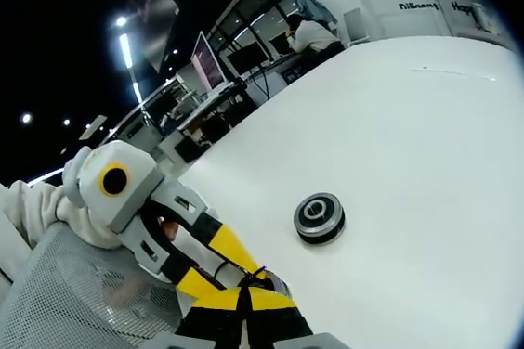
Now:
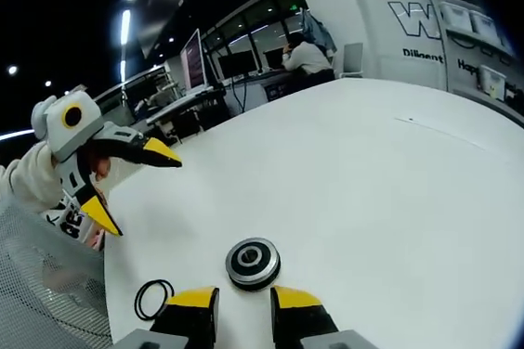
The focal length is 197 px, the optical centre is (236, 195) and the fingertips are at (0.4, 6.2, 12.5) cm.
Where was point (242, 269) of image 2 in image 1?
[310, 222]
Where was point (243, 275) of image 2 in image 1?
[312, 227]
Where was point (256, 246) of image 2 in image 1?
[320, 199]
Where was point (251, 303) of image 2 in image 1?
[321, 256]
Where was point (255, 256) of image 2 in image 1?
[319, 209]
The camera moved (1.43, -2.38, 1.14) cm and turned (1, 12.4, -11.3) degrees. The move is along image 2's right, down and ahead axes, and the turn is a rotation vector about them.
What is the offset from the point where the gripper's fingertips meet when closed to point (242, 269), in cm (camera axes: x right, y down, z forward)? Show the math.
Same point in image 1: (310, 222)
Lens distortion: small
Corrected for the turn = (310, 222) rotated by (-1, -12.4, 11.3) degrees = (258, 233)
Shift in y = 233 - 269 = -36 px
Pixels from centre = 233 - 195 = 38 px
Depth = (focal length * move down - pixels from centre * move ahead) / shift = (197 * (-2.38) - 38 * 1.14) / (-36) = (-468.86 - 43.32) / (-36) = -512.18 / (-36) = 14.2 cm
Right of the camera ≈ 0.5 cm
Down from the camera ≈ 5.6 cm
From the fingertips = (right, down, depth) - fingertips = (0.5, 5.6, 14.2) - (0.4, 6.2, 12.5) = (0.1, -0.6, 1.7) cm
Between the fingers? no
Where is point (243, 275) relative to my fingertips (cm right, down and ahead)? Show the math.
Same point in image 1: (312, 227)
Lens distortion: small
Corrected for the turn = (312, 227) rotated by (-1, -12.4, 11.3) degrees = (259, 238)
Shift in y = 238 - 275 = -37 px
Pixels from centre = 238 - 195 = 43 px
Depth = (focal length * move down - pixels from centre * move ahead) / shift = (197 * (-2.38) - 43 * 1.14) / (-37) = (-468.86 - 49.02) / (-37) = -517.88 / (-37) = 14.0 cm
Right of the camera ≈ 0.5 cm
Down from the camera ≈ 6.0 cm
From the fingertips = (right, down, depth) - fingertips = (0.5, 6.0, 14.0) - (0.4, 6.2, 12.5) = (0.1, -0.2, 1.5) cm
Between the fingers? maybe
